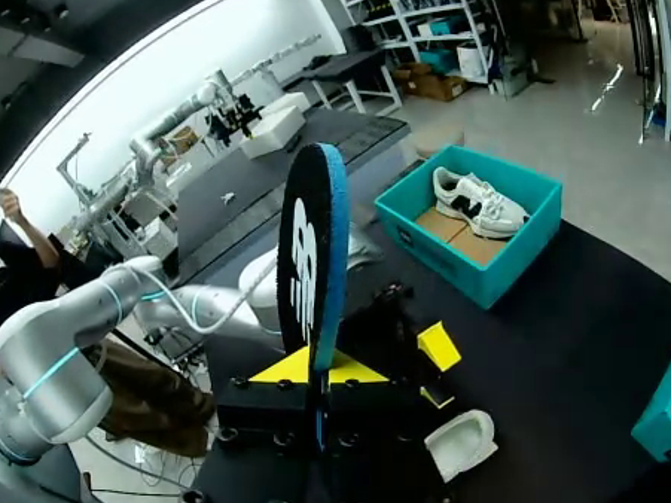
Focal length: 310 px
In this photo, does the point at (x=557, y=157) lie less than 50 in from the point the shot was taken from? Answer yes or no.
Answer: no
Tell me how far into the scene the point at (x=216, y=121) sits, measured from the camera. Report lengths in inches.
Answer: about 124.7 in
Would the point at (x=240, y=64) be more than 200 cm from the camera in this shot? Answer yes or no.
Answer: yes
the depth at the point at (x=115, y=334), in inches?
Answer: about 60.7 in
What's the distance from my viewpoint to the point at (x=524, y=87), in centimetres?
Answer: about 263.9 cm
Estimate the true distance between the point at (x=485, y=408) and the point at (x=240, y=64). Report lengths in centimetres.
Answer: about 477.9 cm
